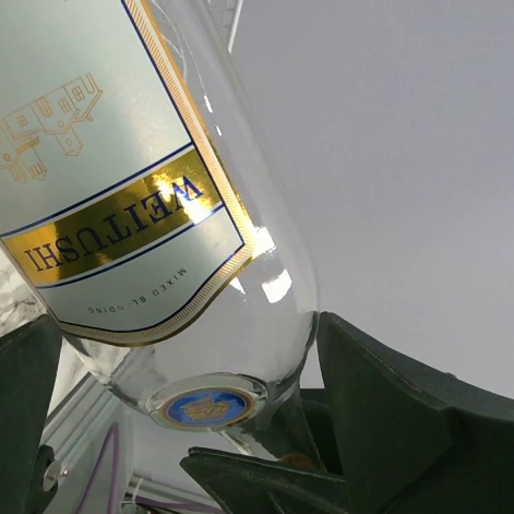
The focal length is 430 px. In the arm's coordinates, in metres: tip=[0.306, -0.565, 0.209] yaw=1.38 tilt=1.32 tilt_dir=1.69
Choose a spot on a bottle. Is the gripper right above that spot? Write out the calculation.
Bottle: at (88, 122)
Spot straight below the gripper: left of the image
Offset right in the image ≈ -0.024 m (measured in the arm's xy plane; from this camera angle, the point appears right of the landing spot)
Offset up in the image ≈ 0.073 m
Image right, in the arm's axes = (cos(yaw), sin(yaw)) = (cos(1.38), sin(1.38)) = (0.190, 0.982)
Image up, in the arm's axes = (-sin(yaw), cos(yaw)) = (-0.982, 0.190)
Move = offset right * image right + offset up * image up = -0.024 * (0.190, 0.982) + 0.073 * (-0.982, 0.190) = (-0.076, -0.010) m
Goal = tip + move = (0.306, -0.565) + (-0.076, -0.010) = (0.230, -0.575) m
Length of the move = sqrt((-0.076)^2 + (-0.010)^2) = 0.077 m
Lined up (within 0.02 m)? 0.077 >= 0.02, so no
